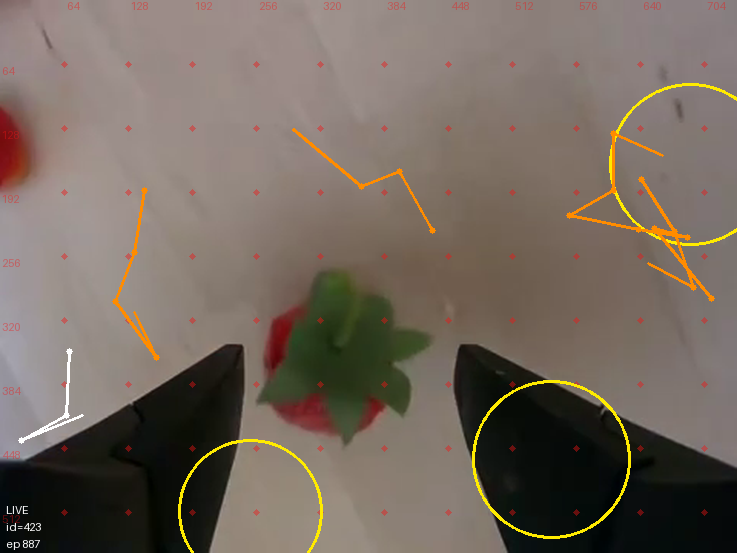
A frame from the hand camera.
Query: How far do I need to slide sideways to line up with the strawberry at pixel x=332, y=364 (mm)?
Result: left by 5
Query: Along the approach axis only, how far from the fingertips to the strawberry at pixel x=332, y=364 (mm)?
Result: 6
